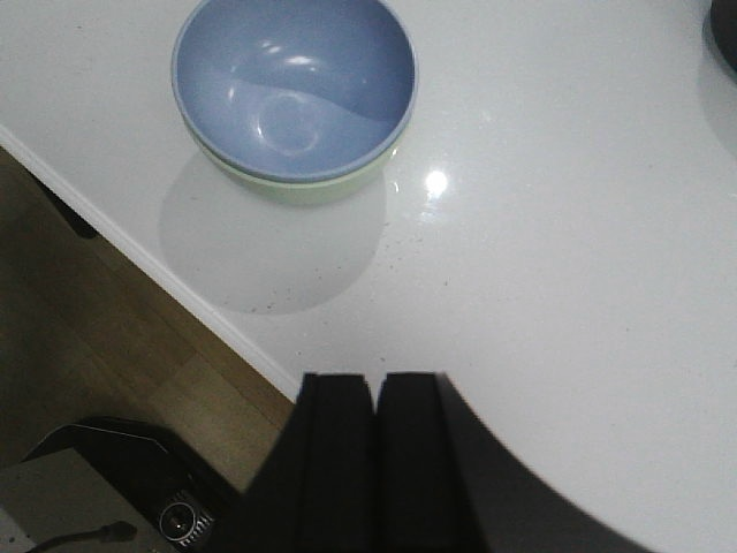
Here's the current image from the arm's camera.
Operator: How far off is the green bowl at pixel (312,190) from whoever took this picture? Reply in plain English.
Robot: I'd say 31 centimeters.
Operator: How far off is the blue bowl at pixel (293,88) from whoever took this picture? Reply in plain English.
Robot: I'd say 37 centimeters.
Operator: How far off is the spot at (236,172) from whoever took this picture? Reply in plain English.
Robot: I'd say 31 centimeters.
